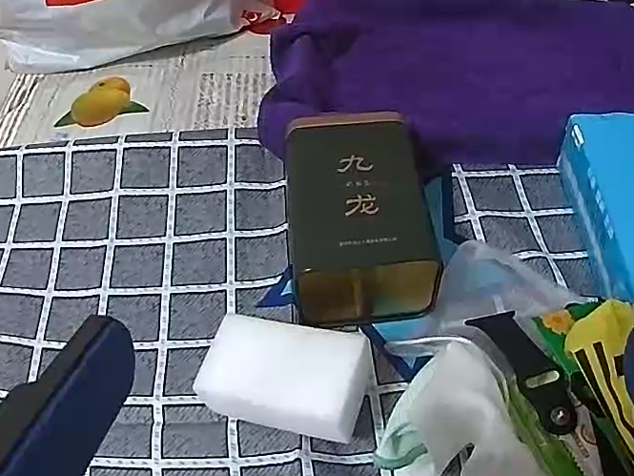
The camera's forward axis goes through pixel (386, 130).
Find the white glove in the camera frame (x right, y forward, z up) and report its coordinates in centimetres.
[5.5, 23.5, -13.0]

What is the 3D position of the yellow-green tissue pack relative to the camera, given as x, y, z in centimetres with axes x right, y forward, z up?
[10.8, 25.8, -9.2]

